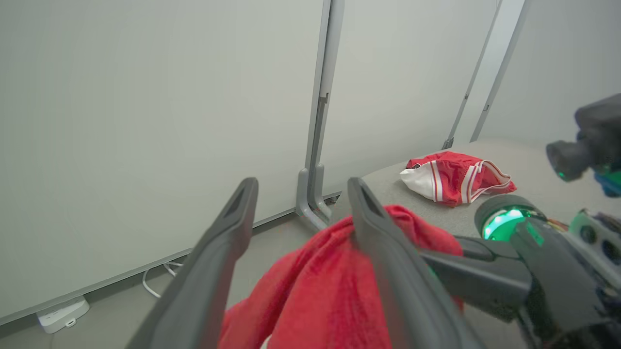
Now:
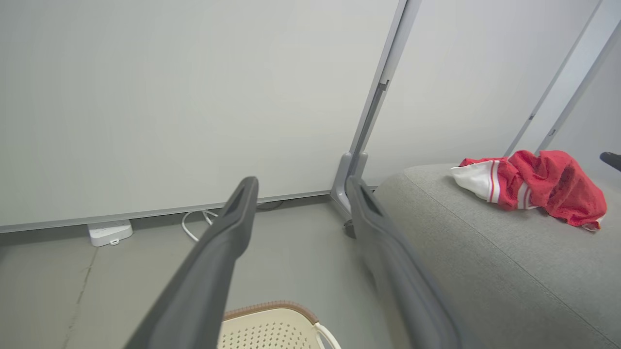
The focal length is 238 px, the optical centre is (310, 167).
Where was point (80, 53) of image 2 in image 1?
out of view
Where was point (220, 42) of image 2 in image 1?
[139, 91]
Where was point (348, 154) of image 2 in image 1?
[304, 170]
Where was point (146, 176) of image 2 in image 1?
[88, 247]
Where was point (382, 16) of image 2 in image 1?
[307, 33]
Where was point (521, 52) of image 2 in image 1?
[445, 42]
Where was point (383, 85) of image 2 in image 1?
[324, 98]
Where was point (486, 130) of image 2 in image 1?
[429, 117]
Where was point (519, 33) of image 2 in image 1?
[440, 25]
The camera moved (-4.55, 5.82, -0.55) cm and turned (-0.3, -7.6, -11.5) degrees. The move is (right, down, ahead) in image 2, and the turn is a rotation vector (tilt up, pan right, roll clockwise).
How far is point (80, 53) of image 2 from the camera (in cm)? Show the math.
Match in image 1: out of view, so can't triangulate
Estimated depth: about 40.8 cm
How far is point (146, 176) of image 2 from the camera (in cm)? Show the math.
Match in image 1: (88, 247)
Lens distortion: too large to triangulate
Estimated depth: about 58.0 cm
